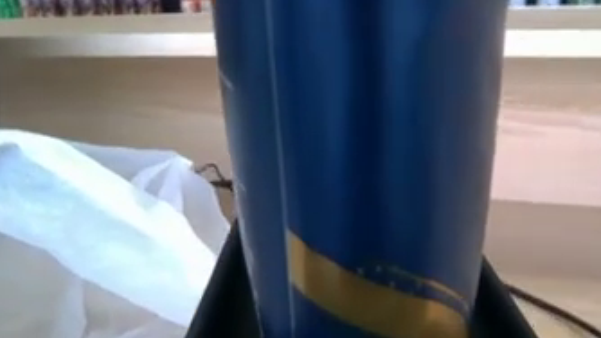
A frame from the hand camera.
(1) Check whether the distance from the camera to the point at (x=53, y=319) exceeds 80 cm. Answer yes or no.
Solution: no
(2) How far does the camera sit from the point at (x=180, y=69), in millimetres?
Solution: Somewhere near 596 mm.
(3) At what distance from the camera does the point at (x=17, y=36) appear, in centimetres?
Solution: The camera is 51.4 cm from the point at (x=17, y=36).
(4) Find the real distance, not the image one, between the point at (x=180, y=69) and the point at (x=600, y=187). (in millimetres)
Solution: They're about 414 mm apart.
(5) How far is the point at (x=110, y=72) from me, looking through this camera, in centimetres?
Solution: About 61.8 cm.
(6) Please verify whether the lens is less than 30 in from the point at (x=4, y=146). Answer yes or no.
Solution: yes
